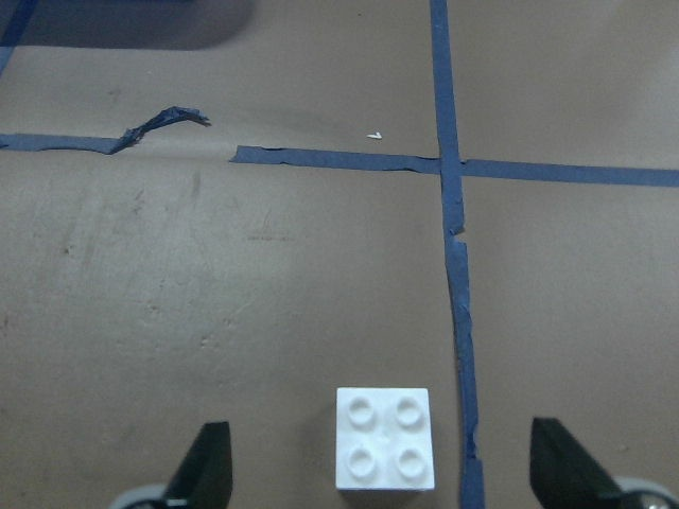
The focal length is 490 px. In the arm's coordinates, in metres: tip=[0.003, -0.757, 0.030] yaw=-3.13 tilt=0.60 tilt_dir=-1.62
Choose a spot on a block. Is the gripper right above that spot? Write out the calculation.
Block: pixel (385, 436)
Going straight down, the gripper lands at: (378, 437)
Offset right in the picture ~ 0.002 m
Offset up in the picture ~ 0.000 m
Picture right, in the arm's axes = (cos(yaw), sin(yaw)) = (cos(-3.13), sin(-3.13)) = (-1.000, -0.012)
Picture up, in the arm's axes = (-sin(yaw), cos(yaw)) = (0.012, -1.000)
Move = offset right * picture right + offset up * picture up = 0.002 * (-1.000, -0.012) + 0.000 * (0.012, -1.000) = (-0.002, 0.000) m
Target = tip + move = (0.003, -0.757) + (-0.002, 0.000) = (0.001, -0.757) m
Length of the move = sqrt((-0.002)**2 + 0.000**2) = 0.002 m
Lined up (within 0.02 m)? 0.002 < 0.02, so yes
